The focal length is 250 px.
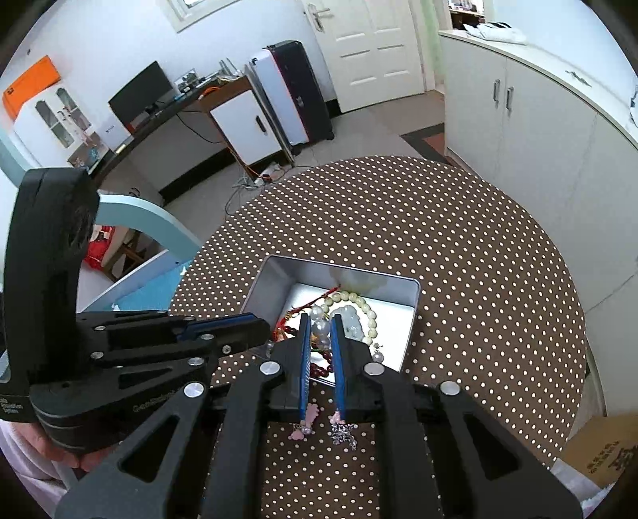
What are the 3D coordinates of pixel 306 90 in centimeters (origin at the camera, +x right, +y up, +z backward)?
(-8.5, 108.7, -132.2)

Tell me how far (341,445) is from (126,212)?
760mm

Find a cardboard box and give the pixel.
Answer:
(601, 451)

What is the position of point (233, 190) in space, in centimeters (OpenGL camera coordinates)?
(-64.8, 51.2, -172.3)

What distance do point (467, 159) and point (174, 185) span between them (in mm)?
2369

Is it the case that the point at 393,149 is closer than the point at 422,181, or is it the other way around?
the point at 422,181

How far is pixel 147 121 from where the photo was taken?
1.20 meters

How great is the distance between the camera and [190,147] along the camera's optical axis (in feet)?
5.74

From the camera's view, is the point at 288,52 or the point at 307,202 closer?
the point at 307,202

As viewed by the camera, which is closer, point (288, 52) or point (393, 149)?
point (288, 52)

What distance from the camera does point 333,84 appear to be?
1.65 meters

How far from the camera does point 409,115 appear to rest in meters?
1.65

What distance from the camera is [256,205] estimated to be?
0.41 m

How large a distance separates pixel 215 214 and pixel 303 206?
1479 millimetres

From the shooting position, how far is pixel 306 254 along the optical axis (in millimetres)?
323

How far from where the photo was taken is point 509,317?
0.660 feet

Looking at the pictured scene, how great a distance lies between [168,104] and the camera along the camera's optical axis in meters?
1.19

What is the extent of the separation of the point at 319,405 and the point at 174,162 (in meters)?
2.28
